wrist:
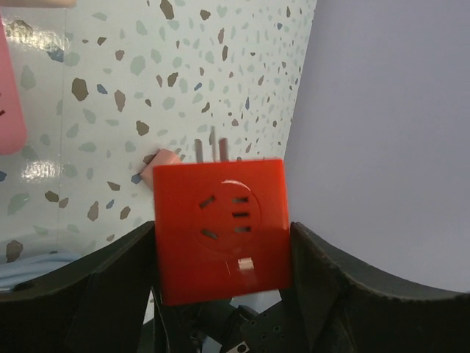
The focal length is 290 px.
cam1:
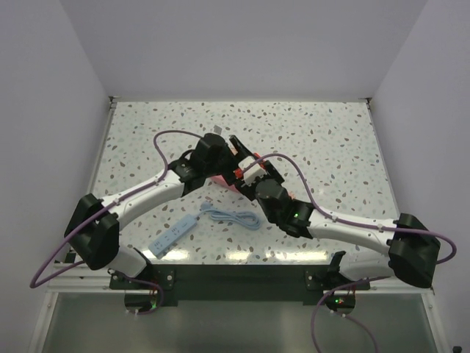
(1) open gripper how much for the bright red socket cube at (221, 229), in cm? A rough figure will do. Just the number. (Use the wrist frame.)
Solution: 6
